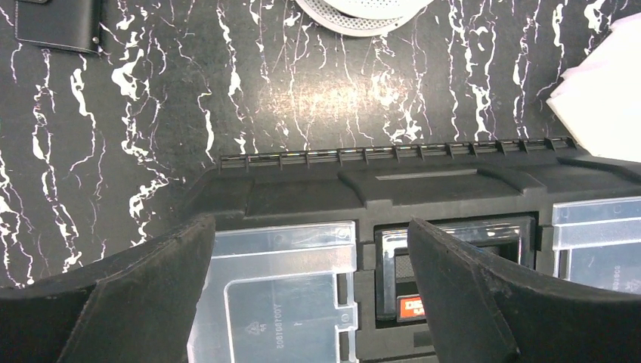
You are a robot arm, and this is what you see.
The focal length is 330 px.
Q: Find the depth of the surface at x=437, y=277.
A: approximately 11.5 cm
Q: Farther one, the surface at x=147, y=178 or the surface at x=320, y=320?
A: the surface at x=147, y=178
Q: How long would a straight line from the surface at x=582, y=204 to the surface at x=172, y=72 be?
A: approximately 42.1 cm
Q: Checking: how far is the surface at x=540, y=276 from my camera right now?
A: approximately 8.4 cm
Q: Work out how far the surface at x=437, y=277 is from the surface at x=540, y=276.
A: approximately 3.6 cm
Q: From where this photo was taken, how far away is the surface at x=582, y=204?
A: approximately 24.2 cm
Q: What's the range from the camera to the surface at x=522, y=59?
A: approximately 43.1 cm
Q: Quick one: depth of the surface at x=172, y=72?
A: approximately 38.3 cm
